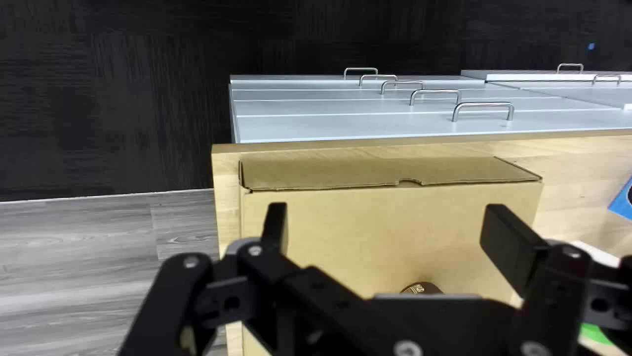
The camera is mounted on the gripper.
Looking through the camera, the point at x=157, y=180 is about 1.21 meters away.
Measured from the camera, the farther of the cup seen at x=422, y=287 and the point at x=39, y=310 is the point at x=39, y=310.
Measured from the camera, the box seen at x=365, y=223 is 0.35 meters away.
The camera sees the point at x=396, y=26 at a depth of 1.24 meters.
Measured in 3D, the distance from the box seen at x=365, y=223 to the point at x=22, y=172 is 1.21 meters.
The 3D distance between the cup seen at x=422, y=287 and the point at x=172, y=221 comes to 1.10 meters.
The Euclidean distance from the point at x=39, y=310 to the point at x=396, y=26 measures 1.59 meters.
A straight line from the point at x=559, y=276 to the point at x=157, y=180 would be 1.27 meters long.
